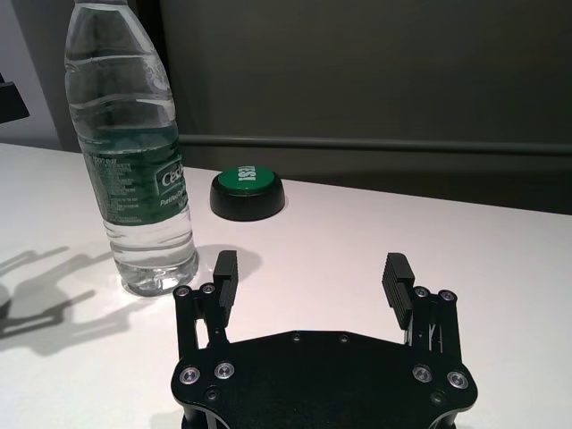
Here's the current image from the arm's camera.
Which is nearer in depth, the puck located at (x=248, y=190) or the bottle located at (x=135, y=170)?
The bottle

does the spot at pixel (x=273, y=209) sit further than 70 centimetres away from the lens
No

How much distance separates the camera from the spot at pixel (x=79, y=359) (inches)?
Around 9.1 inches

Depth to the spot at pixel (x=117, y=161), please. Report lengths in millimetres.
Around 216 millimetres

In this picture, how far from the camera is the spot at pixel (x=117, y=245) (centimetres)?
Around 25.6 centimetres

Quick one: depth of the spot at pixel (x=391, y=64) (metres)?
Around 0.808 metres

